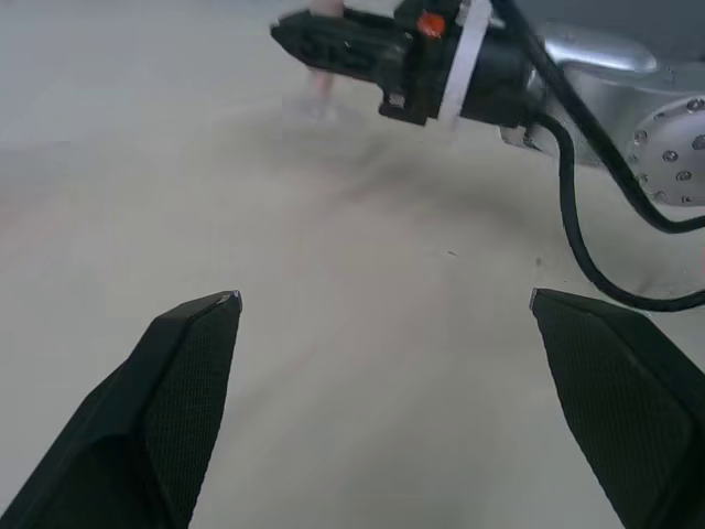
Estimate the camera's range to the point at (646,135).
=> 0.195 meters.
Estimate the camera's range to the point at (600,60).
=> 0.196 meters.
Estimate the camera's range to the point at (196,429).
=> 0.074 meters.
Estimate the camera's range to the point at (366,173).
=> 0.304 meters.
